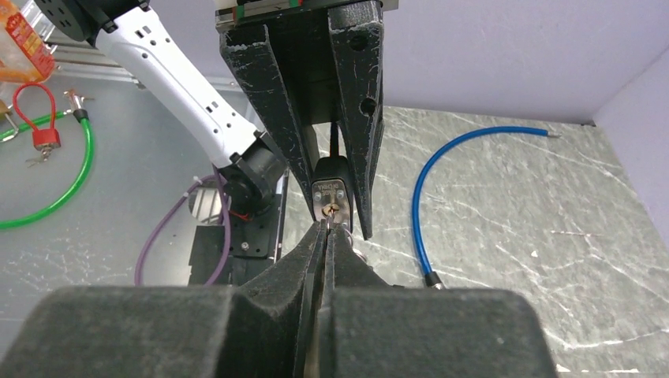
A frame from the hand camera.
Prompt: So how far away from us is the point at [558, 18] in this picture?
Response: I'd estimate 60.5 cm.

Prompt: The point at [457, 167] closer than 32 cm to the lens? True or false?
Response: False

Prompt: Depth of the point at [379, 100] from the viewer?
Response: It's roughly 16.6 cm from the lens.

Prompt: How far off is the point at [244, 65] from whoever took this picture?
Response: The depth is 14.4 cm.

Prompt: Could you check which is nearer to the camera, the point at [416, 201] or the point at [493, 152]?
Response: It looks like the point at [416, 201] is nearer.

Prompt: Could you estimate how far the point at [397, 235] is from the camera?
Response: Looks like 57.7 cm.

